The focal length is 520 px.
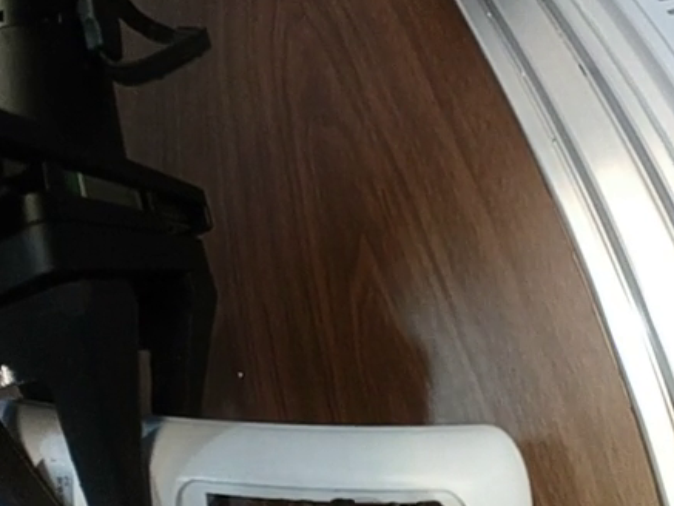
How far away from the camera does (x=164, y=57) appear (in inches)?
4.68

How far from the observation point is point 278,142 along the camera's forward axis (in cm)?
26.6

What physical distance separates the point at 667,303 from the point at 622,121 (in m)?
0.085

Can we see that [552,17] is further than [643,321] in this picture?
Yes

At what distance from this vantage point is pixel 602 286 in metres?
0.187

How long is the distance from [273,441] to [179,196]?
7.1 centimetres

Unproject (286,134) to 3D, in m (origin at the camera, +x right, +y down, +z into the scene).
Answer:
(-0.027, -0.061, 0.265)

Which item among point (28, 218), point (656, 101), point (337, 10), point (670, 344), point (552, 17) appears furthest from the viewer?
point (337, 10)

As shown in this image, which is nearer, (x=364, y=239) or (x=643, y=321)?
(x=643, y=321)

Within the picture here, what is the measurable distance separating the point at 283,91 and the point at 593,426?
0.740 feet

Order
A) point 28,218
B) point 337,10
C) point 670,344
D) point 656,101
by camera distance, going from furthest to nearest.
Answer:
point 337,10
point 656,101
point 670,344
point 28,218

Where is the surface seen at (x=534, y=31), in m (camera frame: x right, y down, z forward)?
(0.099, -0.113, 0.235)

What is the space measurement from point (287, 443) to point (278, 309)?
13.1 centimetres

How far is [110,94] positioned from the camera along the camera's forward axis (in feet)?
0.395

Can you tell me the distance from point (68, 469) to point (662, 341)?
7.88 inches

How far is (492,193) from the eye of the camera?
21.6 centimetres

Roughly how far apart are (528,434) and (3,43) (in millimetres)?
204

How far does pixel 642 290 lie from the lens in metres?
0.180

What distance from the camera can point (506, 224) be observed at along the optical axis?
0.686ft

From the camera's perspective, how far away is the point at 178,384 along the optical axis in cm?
12.4

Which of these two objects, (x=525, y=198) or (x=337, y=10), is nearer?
(x=525, y=198)

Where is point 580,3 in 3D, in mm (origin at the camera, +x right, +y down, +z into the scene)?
(125, -131, 230)

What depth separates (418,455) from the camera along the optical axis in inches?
3.89
